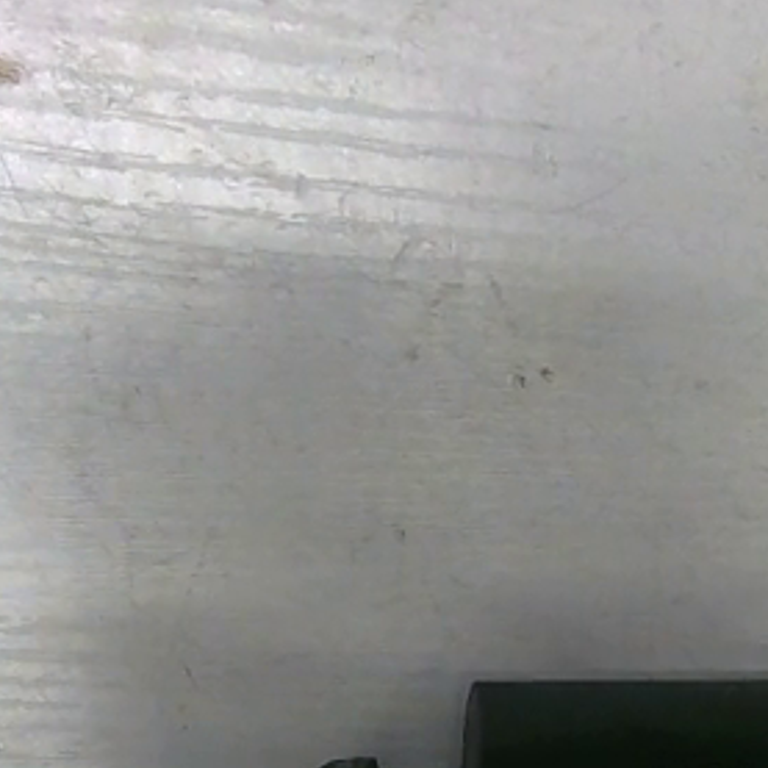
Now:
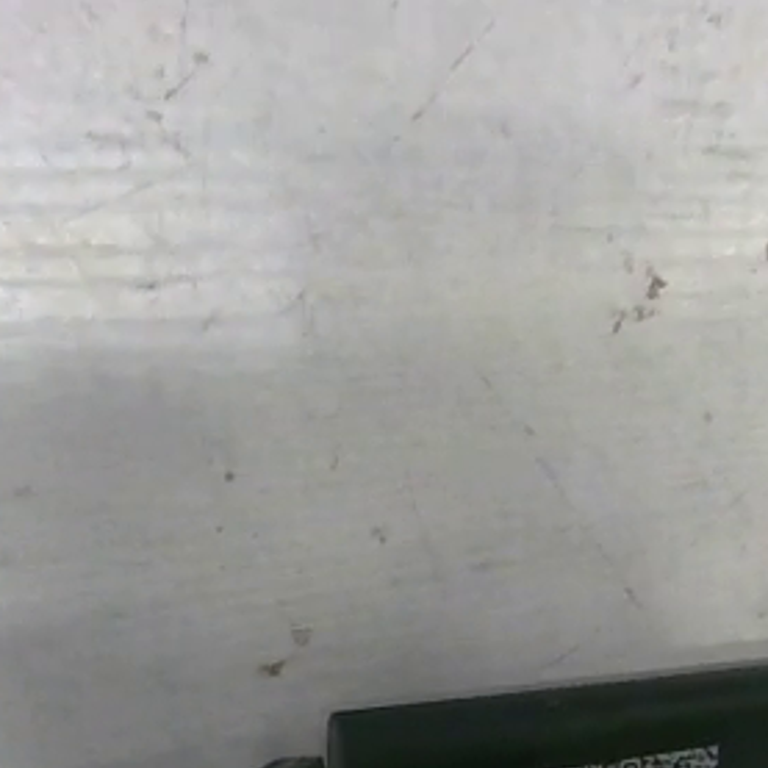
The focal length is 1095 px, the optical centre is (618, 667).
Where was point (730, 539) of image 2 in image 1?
out of view
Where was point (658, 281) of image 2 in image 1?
out of view
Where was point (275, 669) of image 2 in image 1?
out of view
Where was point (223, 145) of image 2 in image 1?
out of view
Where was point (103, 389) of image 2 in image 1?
out of view
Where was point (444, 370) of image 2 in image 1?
out of view
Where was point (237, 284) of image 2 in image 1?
out of view
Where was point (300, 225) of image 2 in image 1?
out of view
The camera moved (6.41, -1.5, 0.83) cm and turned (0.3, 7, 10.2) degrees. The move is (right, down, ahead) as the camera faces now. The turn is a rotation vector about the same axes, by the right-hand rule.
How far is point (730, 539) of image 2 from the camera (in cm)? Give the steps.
Same point in image 1: out of view, so can't triangulate
Depth by eye ≈ 19.3 cm
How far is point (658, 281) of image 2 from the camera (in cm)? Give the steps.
Same point in image 1: out of view, so can't triangulate
Depth by eye ≈ 17.6 cm
